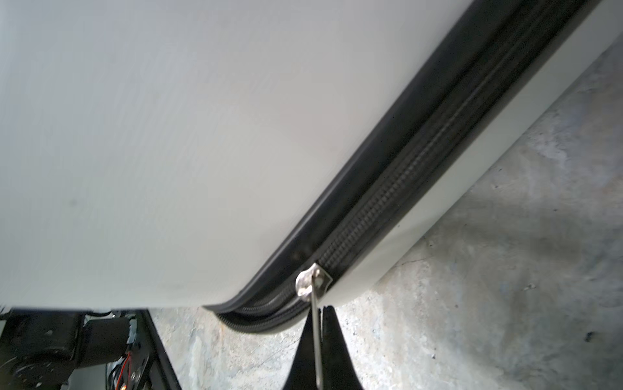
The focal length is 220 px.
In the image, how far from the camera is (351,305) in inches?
7.11

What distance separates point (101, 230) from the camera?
0.05 m

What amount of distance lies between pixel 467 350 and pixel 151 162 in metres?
0.18

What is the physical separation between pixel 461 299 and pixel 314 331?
0.387ft

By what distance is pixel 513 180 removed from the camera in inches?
5.70

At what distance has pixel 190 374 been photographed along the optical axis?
0.27 metres

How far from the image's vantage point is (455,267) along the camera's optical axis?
14.9 centimetres

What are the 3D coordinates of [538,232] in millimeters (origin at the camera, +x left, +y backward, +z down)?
(-133, -131, 22)

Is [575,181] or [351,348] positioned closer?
[575,181]

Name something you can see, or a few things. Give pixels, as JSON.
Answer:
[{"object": "ribbed black zipper band", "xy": [387, 218]}]

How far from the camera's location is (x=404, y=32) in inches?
2.17

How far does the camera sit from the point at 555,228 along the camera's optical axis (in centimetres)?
12.7

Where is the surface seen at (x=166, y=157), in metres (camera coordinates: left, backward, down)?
(0.035, -0.051, -0.008)

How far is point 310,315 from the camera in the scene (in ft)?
0.27

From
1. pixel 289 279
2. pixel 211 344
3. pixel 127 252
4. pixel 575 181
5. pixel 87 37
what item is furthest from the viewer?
pixel 211 344

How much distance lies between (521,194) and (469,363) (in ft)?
0.34

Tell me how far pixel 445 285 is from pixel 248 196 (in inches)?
5.84

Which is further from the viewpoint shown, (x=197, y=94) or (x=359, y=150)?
(x=359, y=150)
